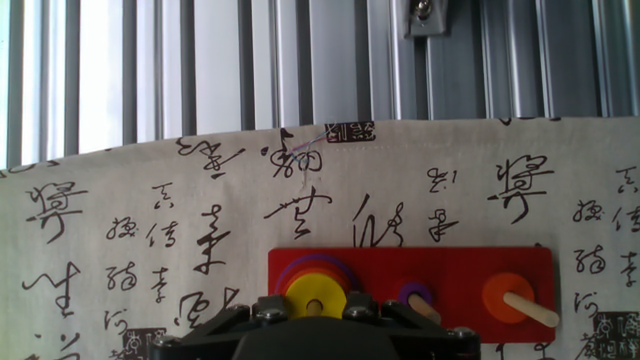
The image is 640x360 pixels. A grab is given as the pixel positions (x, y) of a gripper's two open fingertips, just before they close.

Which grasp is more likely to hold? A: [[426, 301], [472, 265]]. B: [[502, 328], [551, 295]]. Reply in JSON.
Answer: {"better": "B", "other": "misses"}

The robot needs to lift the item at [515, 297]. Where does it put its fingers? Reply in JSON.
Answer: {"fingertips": [[504, 263], [539, 352]]}

